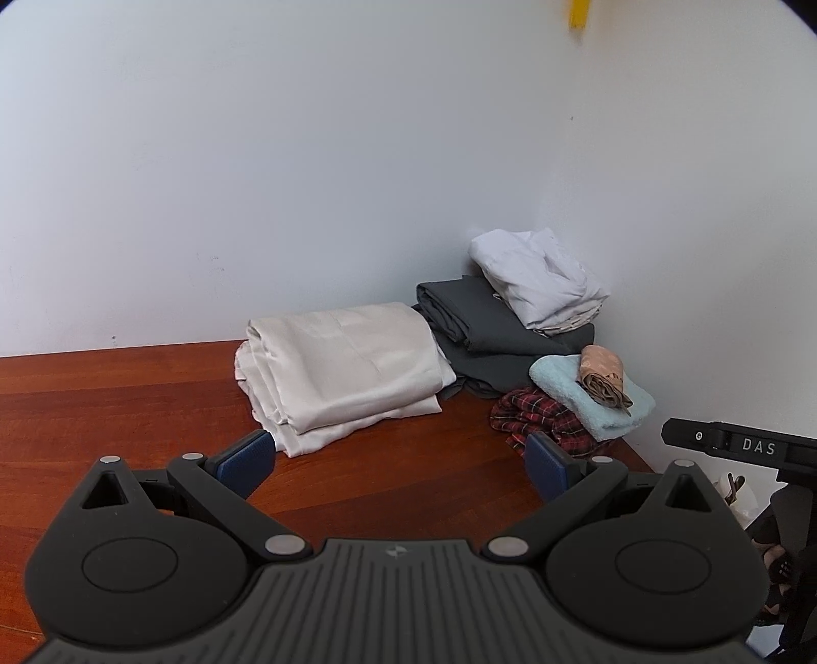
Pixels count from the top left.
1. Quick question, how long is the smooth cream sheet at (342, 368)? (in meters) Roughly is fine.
0.28 m or so.
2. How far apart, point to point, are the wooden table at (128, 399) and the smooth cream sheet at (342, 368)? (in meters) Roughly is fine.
Around 0.33 m.
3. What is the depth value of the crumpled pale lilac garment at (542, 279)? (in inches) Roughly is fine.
About 23 in from the camera.
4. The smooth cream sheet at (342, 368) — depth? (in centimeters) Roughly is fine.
Around 51 cm.
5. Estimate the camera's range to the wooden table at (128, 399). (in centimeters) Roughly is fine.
45 cm.
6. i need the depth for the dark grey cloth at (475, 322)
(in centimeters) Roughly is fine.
Depth: 56 cm.
